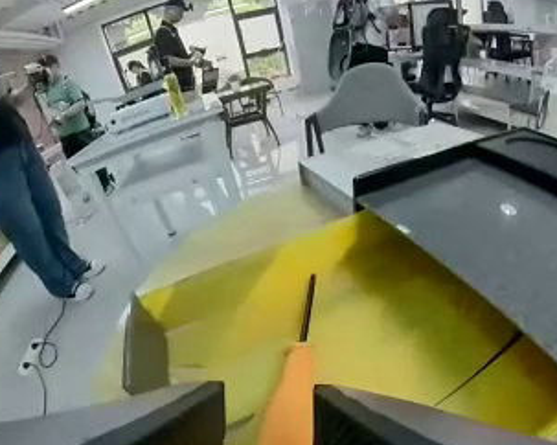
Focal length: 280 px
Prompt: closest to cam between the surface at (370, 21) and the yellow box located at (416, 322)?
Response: The yellow box located at (416, 322).

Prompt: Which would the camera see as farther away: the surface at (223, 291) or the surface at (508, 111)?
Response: The surface at (508, 111).

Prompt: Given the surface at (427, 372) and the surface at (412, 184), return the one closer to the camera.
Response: The surface at (427, 372).

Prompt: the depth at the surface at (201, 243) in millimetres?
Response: 342 mm.

